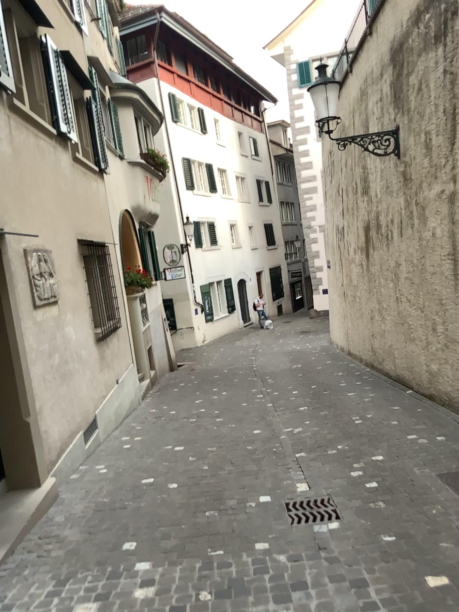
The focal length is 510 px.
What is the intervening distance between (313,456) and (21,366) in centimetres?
286

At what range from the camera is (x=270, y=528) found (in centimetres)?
357

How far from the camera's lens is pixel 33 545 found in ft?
12.3

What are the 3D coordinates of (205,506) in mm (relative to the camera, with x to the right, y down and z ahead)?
(-199, 1626, 4082)

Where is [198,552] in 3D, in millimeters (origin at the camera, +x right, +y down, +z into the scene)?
(-210, 1626, 3334)

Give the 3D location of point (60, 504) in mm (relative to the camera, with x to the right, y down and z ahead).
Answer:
(-1514, 1776, 4512)

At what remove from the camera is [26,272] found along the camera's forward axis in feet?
15.9

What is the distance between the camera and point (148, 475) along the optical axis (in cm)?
497

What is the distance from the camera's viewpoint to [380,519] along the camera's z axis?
3.47 metres

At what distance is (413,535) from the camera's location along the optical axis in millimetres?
3174

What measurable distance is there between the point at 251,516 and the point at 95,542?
1142 millimetres

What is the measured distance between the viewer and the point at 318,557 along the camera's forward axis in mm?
3084

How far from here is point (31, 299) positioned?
493 cm

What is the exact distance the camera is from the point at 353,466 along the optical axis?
4.53 m
